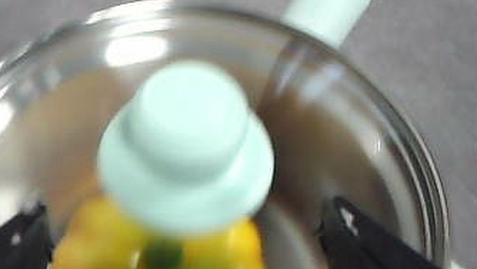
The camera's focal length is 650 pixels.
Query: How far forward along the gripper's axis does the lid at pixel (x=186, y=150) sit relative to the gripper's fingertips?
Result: 41 mm
